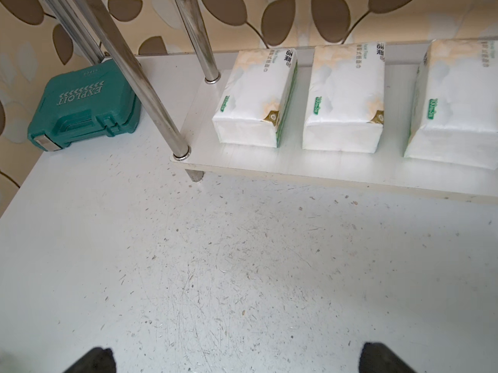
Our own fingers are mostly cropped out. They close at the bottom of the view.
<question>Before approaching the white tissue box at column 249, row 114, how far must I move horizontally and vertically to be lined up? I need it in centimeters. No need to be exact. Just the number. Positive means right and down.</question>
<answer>(+2, -5)</answer>
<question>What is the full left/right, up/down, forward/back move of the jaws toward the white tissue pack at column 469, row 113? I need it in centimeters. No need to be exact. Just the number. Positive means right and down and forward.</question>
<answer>(+24, -6, +22)</answer>
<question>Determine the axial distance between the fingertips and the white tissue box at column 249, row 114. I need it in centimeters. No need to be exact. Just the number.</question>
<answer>30</answer>
